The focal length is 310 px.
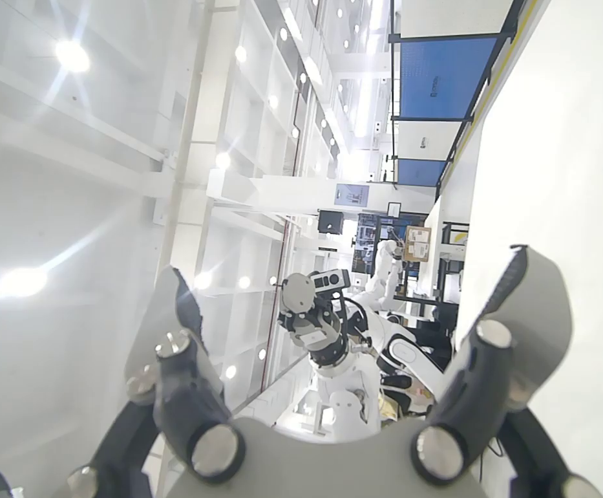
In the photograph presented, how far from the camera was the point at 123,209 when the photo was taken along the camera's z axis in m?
6.201

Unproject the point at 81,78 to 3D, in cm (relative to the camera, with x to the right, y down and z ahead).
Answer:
(-366.2, -291.2, 547.9)

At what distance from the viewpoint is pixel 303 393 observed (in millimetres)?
8190

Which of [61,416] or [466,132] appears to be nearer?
[466,132]

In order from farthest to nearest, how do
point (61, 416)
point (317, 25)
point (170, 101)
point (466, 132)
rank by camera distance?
point (317, 25)
point (170, 101)
point (61, 416)
point (466, 132)

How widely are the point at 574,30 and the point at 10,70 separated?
22.109 feet

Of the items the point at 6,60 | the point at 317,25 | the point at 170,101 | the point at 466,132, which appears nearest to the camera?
the point at 466,132

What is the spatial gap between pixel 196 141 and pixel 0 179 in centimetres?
314.2

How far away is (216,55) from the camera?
6645mm

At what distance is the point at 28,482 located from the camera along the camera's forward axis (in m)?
5.224

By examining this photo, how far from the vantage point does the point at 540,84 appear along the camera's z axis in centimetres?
38.3

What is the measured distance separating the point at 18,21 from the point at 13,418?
5.923 metres

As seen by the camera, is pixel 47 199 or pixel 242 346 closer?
pixel 47 199

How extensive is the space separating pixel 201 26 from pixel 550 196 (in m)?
8.350

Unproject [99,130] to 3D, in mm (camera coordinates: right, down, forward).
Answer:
(-3525, -2136, 5712)

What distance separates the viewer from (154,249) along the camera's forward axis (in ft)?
22.478

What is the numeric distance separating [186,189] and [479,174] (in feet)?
22.114

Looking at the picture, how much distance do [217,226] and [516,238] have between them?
23.372 feet

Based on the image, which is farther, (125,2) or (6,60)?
(125,2)

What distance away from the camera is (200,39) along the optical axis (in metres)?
6.689

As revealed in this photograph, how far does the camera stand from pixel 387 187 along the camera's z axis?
17.388ft

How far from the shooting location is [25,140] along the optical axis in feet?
16.170

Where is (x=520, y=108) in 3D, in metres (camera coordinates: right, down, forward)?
(0.375, -0.238, 0.449)
